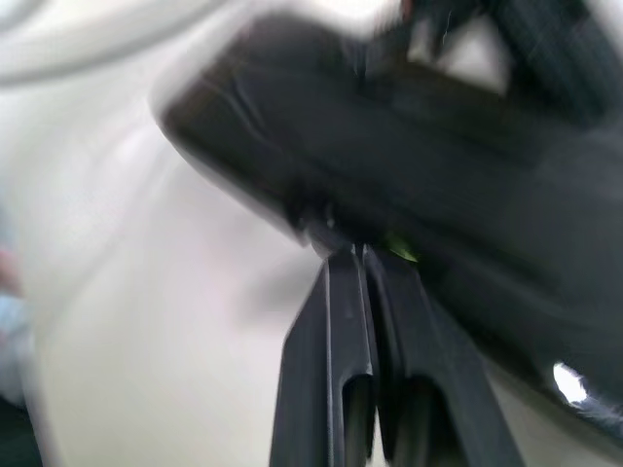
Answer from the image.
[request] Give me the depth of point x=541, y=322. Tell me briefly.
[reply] Point x=541, y=322 lies at roughly 8 cm from the camera.
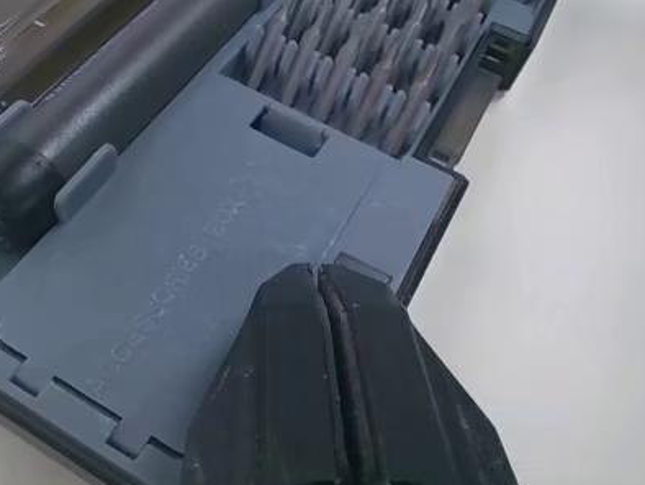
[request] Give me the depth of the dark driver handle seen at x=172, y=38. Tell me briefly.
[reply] The dark driver handle seen at x=172, y=38 lies at roughly 13 cm from the camera.
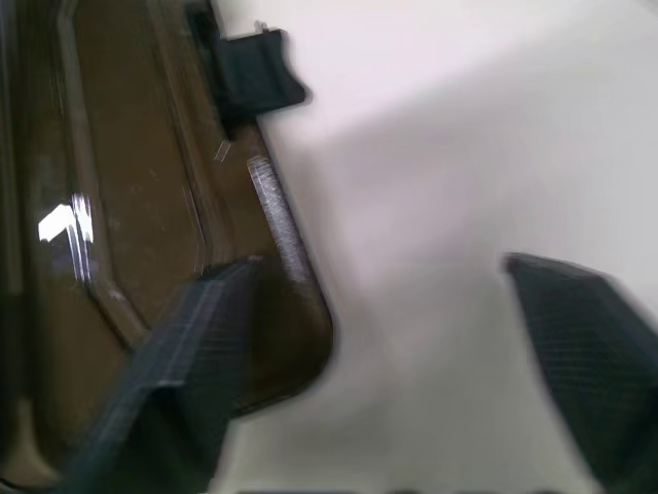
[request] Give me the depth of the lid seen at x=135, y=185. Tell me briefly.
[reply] The lid seen at x=135, y=185 lies at roughly 11 cm from the camera.
